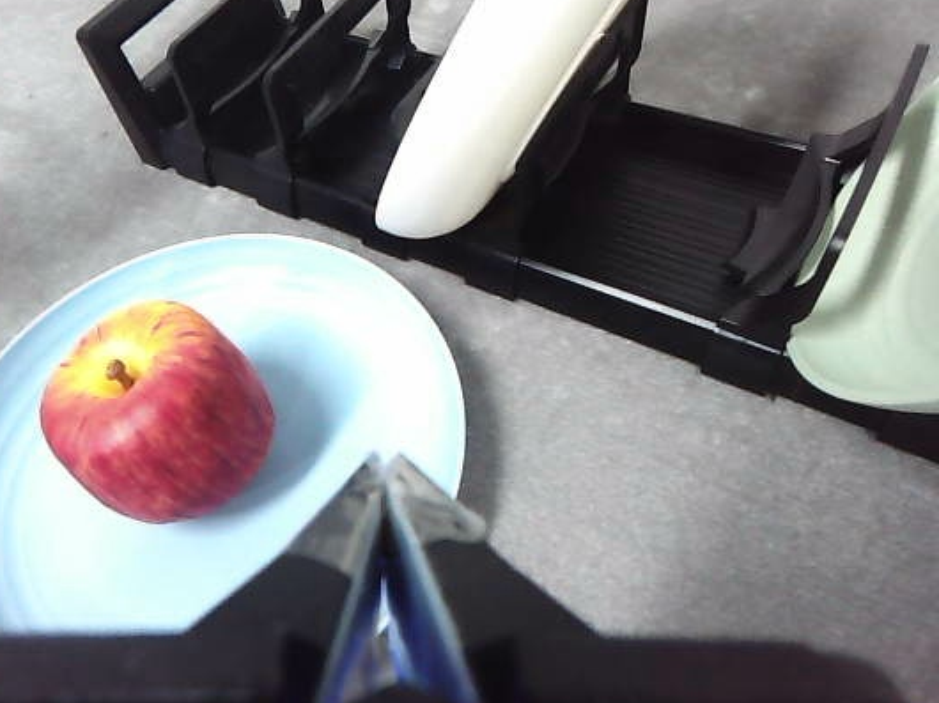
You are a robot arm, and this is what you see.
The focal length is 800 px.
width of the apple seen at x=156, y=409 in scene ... 7.4 centimeters
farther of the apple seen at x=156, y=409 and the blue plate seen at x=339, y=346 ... the blue plate
